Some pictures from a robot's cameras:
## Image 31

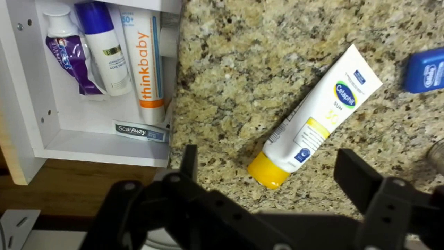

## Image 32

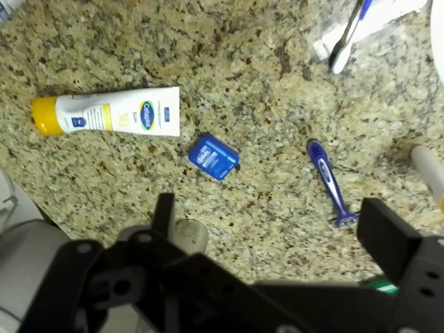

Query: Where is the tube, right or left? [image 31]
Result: Right
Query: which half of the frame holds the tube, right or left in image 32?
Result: Left
